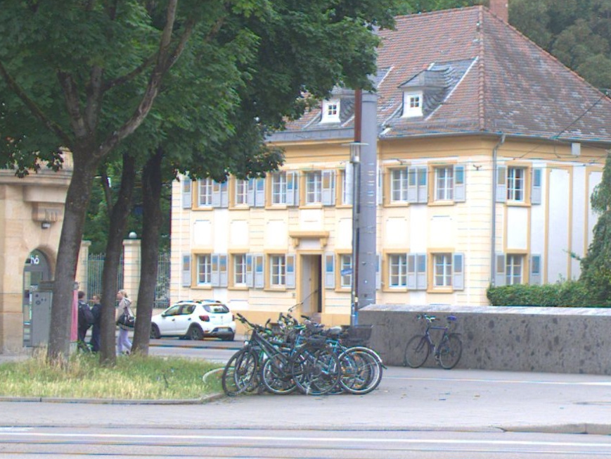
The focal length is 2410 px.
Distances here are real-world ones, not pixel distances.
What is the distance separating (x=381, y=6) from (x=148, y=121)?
853 cm

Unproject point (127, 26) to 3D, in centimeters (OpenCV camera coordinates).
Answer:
(-233, -264, 3170)

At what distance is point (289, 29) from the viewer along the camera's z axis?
137ft

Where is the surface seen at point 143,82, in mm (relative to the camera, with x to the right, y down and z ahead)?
(-2240, -2026, 33500)

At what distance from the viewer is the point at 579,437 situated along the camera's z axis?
947 inches

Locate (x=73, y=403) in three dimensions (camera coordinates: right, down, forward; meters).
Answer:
(-2.71, 2.02, 28.14)

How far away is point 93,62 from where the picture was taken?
31.7m

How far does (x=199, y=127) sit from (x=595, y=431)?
1412 centimetres

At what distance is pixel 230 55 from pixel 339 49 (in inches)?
334

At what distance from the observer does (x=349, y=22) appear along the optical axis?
44.5m

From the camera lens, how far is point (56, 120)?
3704cm

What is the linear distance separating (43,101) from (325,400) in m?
8.44

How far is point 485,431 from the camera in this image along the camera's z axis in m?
24.9

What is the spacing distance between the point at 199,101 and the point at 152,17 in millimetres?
1839

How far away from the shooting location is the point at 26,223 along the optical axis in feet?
206

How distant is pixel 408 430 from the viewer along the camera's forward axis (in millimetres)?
24884

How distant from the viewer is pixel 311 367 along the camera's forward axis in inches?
1295
